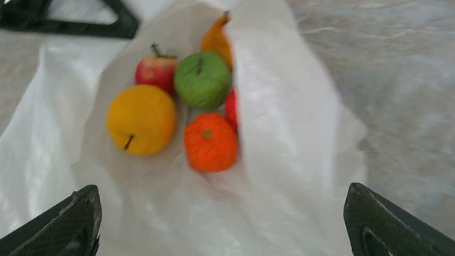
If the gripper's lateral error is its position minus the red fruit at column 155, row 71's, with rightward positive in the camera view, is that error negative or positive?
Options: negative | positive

positive

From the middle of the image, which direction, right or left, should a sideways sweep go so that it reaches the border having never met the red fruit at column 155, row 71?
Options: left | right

right

